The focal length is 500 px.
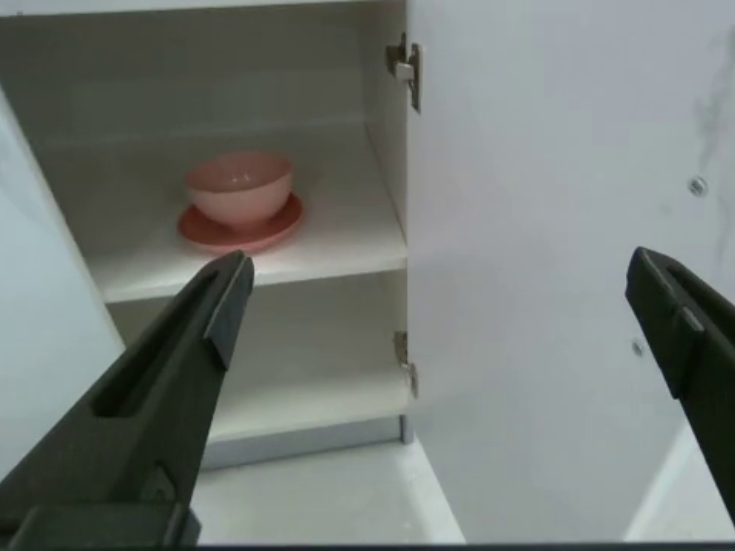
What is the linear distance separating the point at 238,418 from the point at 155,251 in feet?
0.928

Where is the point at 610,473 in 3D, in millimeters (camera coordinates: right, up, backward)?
(155, -126, -303)

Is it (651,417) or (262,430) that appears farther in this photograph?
(262,430)

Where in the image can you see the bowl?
(239,187)

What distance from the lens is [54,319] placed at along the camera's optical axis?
579 millimetres

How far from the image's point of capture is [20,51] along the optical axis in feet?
2.597

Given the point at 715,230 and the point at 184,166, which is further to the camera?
the point at 184,166

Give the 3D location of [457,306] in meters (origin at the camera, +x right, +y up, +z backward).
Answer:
(0.091, -0.032, -0.491)

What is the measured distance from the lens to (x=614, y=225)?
10.02 inches

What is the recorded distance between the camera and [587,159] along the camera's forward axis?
0.864ft

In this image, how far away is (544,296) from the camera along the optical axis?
334mm

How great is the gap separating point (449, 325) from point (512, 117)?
0.257 metres

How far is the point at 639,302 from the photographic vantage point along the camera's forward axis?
114 millimetres

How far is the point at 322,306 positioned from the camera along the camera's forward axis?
3.009 ft

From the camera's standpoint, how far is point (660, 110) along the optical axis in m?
0.211

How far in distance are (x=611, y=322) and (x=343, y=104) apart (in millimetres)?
760

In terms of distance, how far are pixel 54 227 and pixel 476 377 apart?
44.2 cm

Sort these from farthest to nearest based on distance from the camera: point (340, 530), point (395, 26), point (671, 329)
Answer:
1. point (340, 530)
2. point (395, 26)
3. point (671, 329)
